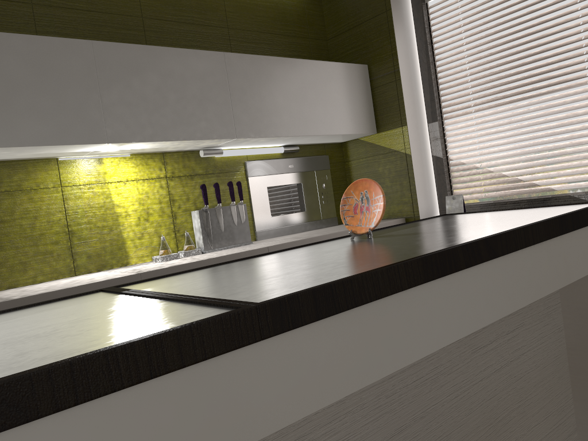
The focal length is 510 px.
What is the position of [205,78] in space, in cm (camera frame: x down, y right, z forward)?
(-68, -43, 244)

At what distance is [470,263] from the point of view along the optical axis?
1119mm

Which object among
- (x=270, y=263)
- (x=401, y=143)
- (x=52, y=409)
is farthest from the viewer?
(x=401, y=143)

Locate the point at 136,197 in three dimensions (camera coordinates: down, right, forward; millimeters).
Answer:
(-116, -785, 2535)

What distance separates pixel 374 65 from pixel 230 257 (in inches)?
63.8

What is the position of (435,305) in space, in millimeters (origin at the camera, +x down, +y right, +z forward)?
(174, 288, 1038)

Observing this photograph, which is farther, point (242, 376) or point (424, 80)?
point (424, 80)

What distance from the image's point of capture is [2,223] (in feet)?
7.08

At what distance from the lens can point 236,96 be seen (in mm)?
2551

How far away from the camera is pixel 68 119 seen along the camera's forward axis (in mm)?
2031

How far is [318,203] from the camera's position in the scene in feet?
10.8

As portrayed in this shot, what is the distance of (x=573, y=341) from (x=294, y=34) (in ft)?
7.84

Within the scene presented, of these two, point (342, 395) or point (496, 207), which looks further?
point (496, 207)

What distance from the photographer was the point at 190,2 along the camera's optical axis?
2801 millimetres

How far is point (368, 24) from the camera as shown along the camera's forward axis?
3.16 metres

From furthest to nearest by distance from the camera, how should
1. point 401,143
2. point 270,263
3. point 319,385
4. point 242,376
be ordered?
point 401,143, point 270,263, point 319,385, point 242,376

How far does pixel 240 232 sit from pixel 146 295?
170cm

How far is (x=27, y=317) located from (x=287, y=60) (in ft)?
6.99

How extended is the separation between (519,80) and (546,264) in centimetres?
166

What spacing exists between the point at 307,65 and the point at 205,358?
2.42 metres

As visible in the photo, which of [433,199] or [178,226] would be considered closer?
[178,226]

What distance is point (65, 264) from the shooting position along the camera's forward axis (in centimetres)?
231

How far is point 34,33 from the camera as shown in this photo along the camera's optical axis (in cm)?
228
